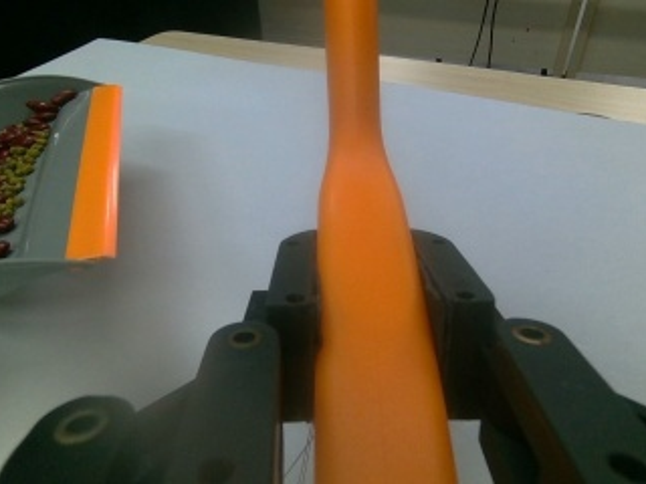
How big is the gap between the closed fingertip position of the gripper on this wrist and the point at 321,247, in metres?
0.014

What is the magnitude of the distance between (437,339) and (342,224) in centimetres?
3.9

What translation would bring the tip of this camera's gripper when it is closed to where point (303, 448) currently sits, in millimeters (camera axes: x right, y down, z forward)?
(-16, 67, 43)

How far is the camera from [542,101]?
361 mm

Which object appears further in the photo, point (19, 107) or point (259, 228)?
point (19, 107)

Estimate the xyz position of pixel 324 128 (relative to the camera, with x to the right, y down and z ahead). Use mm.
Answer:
(1, -84, 324)

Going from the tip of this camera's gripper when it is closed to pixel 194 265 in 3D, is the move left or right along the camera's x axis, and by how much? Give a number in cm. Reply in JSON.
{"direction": "left", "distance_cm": 7.7}

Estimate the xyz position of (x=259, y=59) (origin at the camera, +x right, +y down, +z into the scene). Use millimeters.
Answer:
(-71, -203, 486)

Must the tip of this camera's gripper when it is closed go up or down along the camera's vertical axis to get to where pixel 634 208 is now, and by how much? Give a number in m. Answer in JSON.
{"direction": "up", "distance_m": 0.024}

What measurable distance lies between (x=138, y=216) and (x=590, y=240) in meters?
0.252

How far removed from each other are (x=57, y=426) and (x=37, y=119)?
0.284 m

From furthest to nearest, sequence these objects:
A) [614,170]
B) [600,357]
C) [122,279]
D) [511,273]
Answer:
[614,170] > [122,279] > [511,273] > [600,357]

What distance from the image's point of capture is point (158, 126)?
0.355 meters

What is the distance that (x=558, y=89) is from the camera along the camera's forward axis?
375 mm

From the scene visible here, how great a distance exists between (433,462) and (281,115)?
1.027 ft

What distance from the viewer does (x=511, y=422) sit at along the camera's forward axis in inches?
2.58

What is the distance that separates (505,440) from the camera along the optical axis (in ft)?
0.222

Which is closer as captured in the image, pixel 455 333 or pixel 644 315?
pixel 455 333

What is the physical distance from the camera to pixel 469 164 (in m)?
0.274

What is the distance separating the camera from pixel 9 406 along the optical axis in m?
0.182

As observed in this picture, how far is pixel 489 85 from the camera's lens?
15.40 inches

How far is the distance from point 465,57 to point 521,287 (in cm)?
132.6

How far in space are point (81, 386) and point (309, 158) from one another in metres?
0.187

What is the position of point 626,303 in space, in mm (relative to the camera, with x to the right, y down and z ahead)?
(132, 27, 189)

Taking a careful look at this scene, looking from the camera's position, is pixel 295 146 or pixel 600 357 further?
pixel 295 146

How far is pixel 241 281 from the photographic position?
22.0 cm

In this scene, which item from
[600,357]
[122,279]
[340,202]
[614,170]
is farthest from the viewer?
[614,170]
